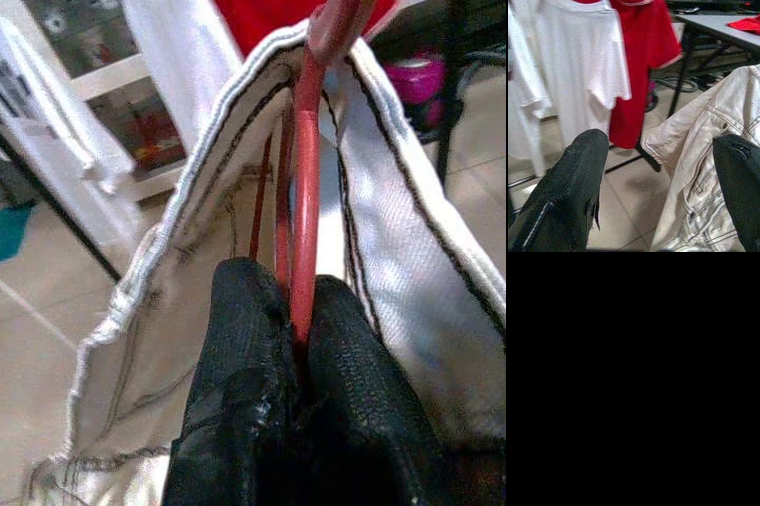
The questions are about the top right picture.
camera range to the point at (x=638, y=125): 89.4 cm
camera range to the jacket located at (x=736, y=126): 35.5 cm
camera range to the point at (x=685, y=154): 40.5 cm
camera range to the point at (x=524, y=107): 57.0 cm
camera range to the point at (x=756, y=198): 6.5 cm
